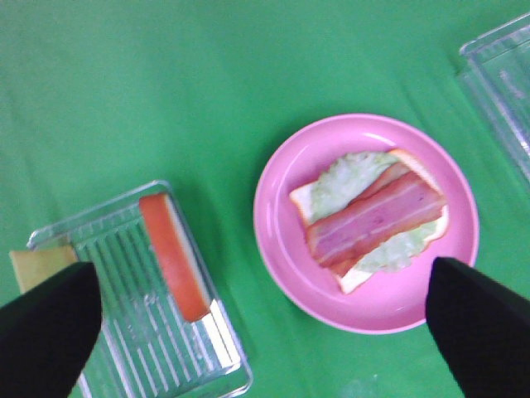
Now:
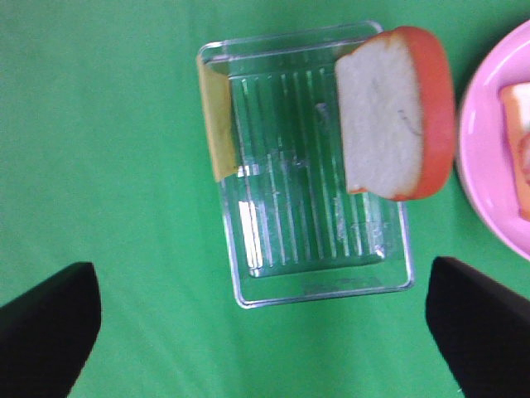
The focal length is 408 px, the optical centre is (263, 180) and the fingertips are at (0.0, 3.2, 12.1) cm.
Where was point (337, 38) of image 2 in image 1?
[136, 199]
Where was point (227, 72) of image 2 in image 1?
[69, 242]
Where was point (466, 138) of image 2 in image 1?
[268, 241]
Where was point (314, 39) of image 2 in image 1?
[120, 204]
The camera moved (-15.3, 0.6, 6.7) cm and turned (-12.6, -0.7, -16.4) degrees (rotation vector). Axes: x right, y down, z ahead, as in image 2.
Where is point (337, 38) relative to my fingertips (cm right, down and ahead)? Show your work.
Same point in image 1: (136, 199)
Lens distortion: small
With the camera's turn undone = (136, 199) rotated by (12.6, 0.7, 16.4) degrees = (151, 73)
Parallax in x = 151 - 337 = -186 px
Pixels from centre = 151 - 263 = -112 px
Depth = (focal length · move right - pixels from centre · move ahead) / parallax = (408 · (-15.3) - (-112) · 6.7) / (-186) = (-6242.4 - (-750.4)) / (-186) = -5492 / (-186) = 29.5 cm
Right of the camera = (x - centre x) · depth / focal length = (337 - 263) · 29.5 / 408 = 5.4 cm
Down from the camera = (y - centre y) · depth / focal length = (38 - 180) · 29.5 / 408 = -10.3 cm
From the fingertips = (right, down, depth) - fingertips = (5.4, -10.3, 29.5) - (0.0, 3.2, 12.1) = (5.4, -13.5, 17.4) cm
Between the fingers? no
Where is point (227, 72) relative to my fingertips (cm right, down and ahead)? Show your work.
Same point in image 1: (69, 242)
Lens distortion: small
With the camera's turn undone = (69, 242) rotated by (12.6, 0.7, 16.4) degrees = (77, 96)
Parallax in x = 77 - 227 = -150 px
Pixels from centre = 77 - 263 = -186 px
Depth = (focal length · move right - pixels from centre · move ahead) / parallax = (408 · (-15.3) - (-186) · 6.7) / (-150) = (-6242.4 - (-1246.2)) / (-150) = -4996.2 / (-150) = 33.3 cm
Right of the camera = (x - centre x) · depth / focal length = (227 - 263) · 33.3 / 408 = -2.9 cm
Down from the camera = (y - centre y) · depth / focal length = (72 - 180) · 33.3 / 408 = -8.8 cm
From the fingertips = (right, down, depth) - fingertips = (-2.9, -8.8, 33.3) - (0.0, 3.2, 12.1) = (-2.9, -12.0, 21.2) cm
Between the fingers? no
